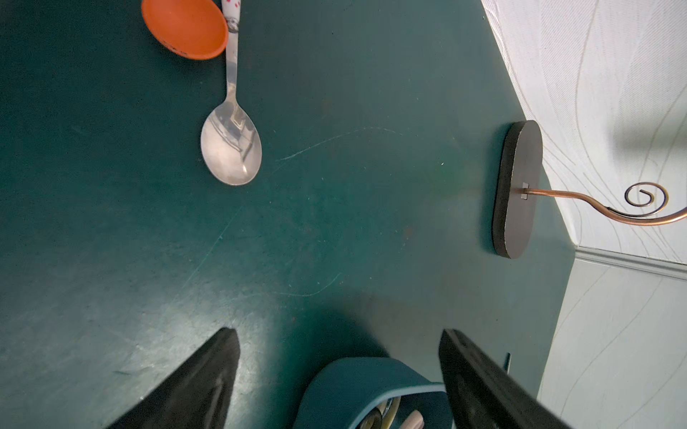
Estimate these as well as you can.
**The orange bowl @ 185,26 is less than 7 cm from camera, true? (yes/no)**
No.

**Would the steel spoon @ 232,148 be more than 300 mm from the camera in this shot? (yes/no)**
No.

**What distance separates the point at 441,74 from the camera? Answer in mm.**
Approx. 281 mm.

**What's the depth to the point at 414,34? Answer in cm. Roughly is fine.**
Approx. 25 cm.

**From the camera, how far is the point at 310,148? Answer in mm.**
Approx. 197 mm.

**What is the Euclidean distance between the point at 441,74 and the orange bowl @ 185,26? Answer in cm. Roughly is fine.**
Approx. 26 cm.

